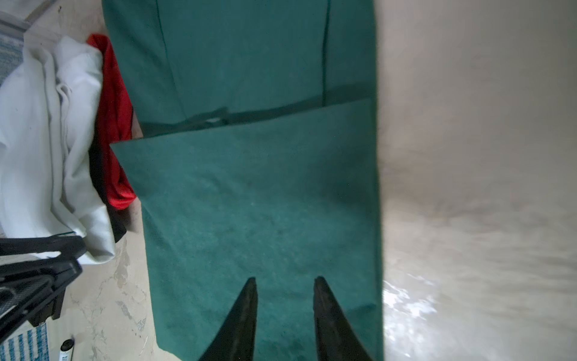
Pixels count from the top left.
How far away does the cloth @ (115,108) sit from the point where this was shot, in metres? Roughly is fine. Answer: The cloth @ (115,108) sits about 0.24 m away.
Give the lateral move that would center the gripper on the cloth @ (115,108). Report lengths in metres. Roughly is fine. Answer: Probably 0.20 m to the left.
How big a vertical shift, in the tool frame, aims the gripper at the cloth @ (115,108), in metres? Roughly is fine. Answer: Looks like 0.05 m up.
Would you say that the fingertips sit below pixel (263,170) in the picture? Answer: Yes.
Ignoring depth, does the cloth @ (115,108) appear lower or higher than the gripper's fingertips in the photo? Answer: The cloth @ (115,108) is higher in the photo.
